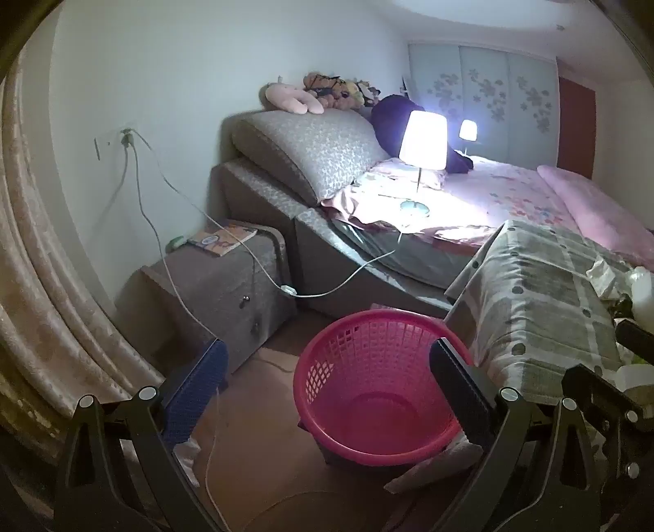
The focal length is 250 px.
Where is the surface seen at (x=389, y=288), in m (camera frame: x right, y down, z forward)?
(0.203, 0.052, 0.810)

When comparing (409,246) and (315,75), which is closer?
(409,246)

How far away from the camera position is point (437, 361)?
0.330 ft

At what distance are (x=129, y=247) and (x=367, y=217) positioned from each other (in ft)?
2.890

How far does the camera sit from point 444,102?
2655mm

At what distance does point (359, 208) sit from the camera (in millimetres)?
897

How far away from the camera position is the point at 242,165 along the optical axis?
0.951m

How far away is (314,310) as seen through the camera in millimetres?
1109

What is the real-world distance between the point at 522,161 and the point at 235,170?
358.6 cm

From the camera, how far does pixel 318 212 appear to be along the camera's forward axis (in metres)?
0.915

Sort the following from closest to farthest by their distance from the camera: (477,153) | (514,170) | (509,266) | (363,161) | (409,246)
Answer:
1. (509,266)
2. (409,246)
3. (363,161)
4. (514,170)
5. (477,153)

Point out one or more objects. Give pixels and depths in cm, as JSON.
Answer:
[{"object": "wardrobe", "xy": [482, 98], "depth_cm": 232.5}, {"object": "white wall", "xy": [184, 82], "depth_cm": 66.6}, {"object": "bed", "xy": [470, 192], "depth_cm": 100.6}, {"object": "nightstand", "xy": [213, 287], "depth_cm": 71.0}]

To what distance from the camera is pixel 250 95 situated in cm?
95.7

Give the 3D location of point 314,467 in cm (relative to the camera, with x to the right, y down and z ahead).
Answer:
(-3.7, 59.2, 60.0)

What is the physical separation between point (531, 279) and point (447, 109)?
11.816 feet

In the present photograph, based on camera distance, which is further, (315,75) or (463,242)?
(315,75)

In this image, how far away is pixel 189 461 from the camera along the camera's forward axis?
560 mm

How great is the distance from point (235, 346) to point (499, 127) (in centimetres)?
381.9
